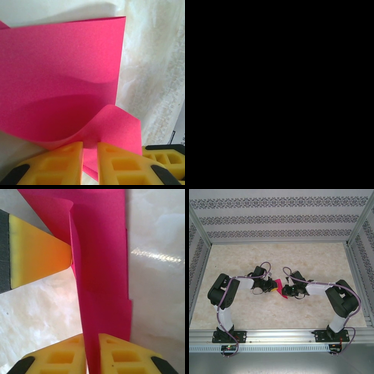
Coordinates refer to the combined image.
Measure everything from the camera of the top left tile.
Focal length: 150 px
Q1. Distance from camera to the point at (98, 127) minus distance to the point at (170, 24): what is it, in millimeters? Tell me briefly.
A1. I'd say -71 mm.

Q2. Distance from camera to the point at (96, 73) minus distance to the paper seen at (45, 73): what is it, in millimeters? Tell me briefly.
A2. I'd say 22 mm.

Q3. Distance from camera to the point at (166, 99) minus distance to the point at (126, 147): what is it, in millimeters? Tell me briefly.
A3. I'd say 183 mm.

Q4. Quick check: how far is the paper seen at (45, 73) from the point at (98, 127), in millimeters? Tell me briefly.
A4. It comes to 50 mm.

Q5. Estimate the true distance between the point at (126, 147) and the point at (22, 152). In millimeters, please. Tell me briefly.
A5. Around 67 mm, point to point.

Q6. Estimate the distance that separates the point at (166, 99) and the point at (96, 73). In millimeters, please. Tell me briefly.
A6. Close to 247 mm.

